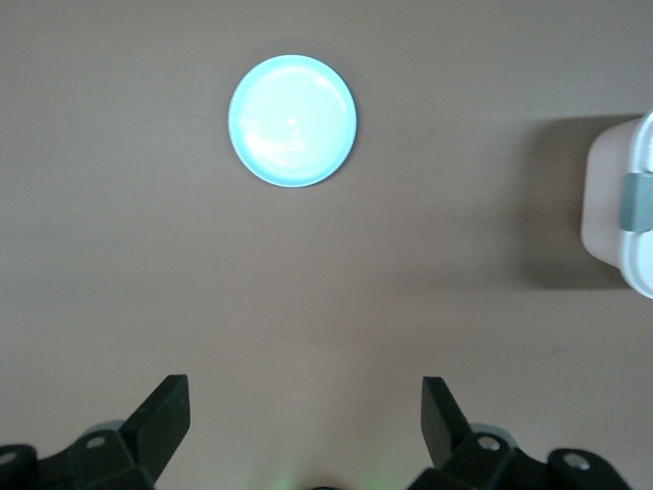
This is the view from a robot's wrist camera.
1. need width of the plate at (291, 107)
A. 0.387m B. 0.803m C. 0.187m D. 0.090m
C. 0.187m
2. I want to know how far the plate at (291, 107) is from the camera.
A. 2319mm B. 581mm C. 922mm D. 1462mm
B. 581mm
